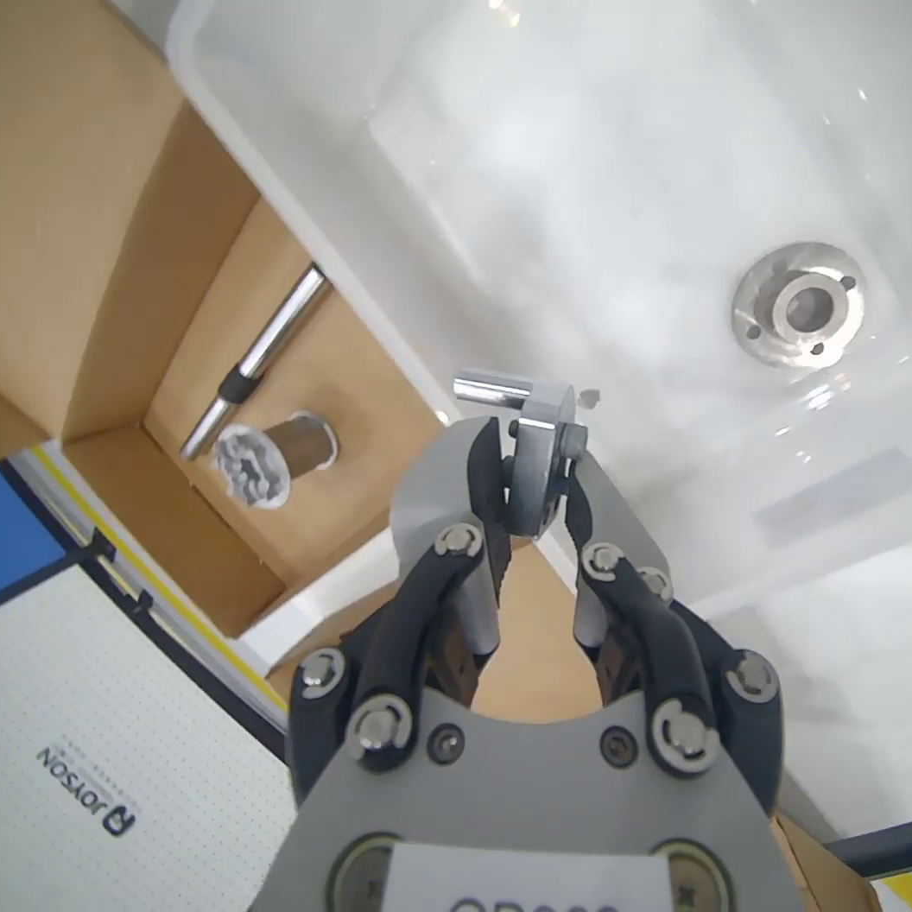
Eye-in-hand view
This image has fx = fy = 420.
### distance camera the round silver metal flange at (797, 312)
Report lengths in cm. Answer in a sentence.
From the lens, the round silver metal flange at (797, 312) is about 19 cm away.

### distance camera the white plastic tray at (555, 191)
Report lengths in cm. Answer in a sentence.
From the lens, the white plastic tray at (555, 191) is about 20 cm away.

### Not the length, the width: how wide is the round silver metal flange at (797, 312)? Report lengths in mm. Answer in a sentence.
Width-wise, the round silver metal flange at (797, 312) comes in at 58 mm.

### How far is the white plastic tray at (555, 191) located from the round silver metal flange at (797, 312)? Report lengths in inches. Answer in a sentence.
The distance from the white plastic tray at (555, 191) to the round silver metal flange at (797, 312) is 5 in.

